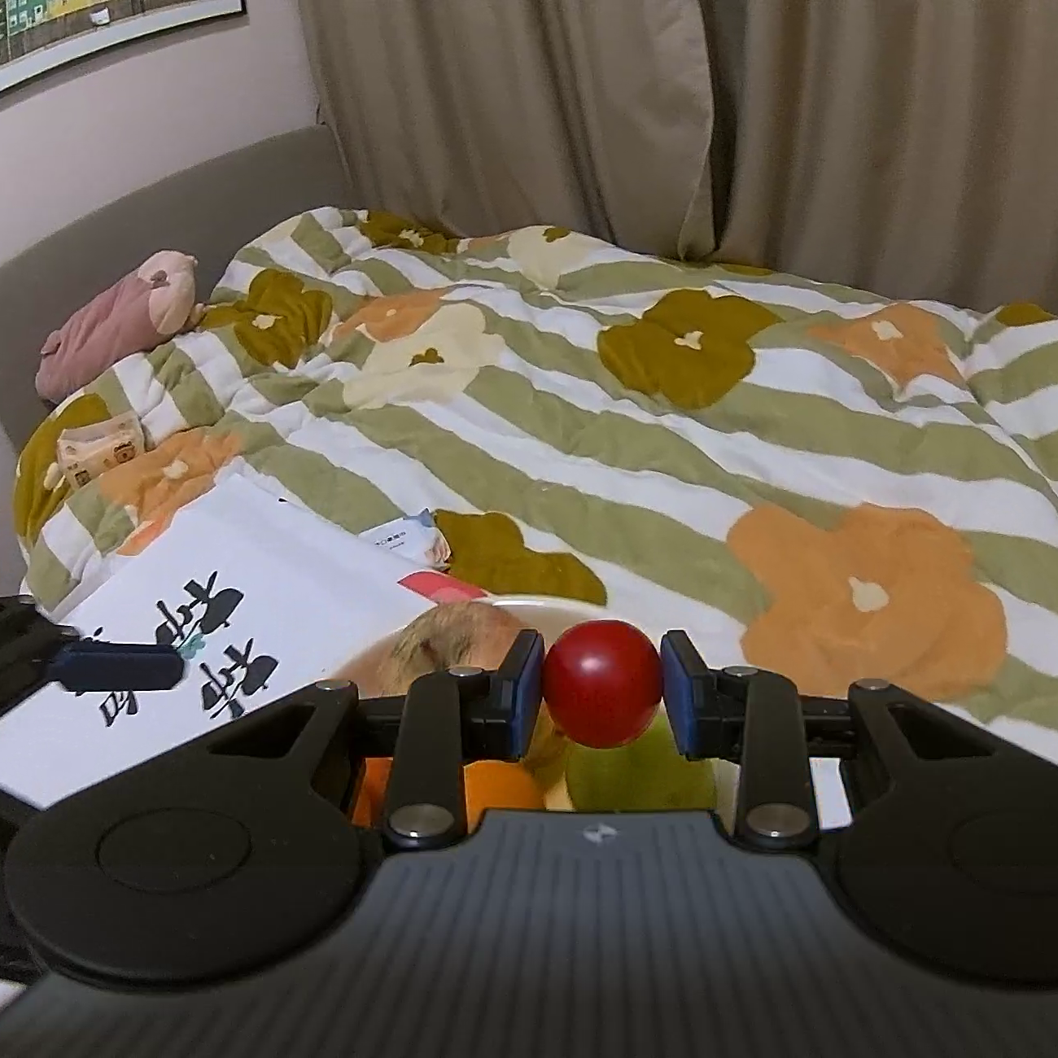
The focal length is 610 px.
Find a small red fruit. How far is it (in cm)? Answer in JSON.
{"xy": [603, 682], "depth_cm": 12.8}
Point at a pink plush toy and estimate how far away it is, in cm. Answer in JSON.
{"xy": [116, 326], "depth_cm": 84.2}
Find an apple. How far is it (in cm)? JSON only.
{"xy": [459, 644], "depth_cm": 21.5}
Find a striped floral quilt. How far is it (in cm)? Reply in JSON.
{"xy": [671, 391], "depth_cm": 78.6}
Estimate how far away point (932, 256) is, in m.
0.950
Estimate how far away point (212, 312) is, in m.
1.005
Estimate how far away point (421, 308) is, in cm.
102.0
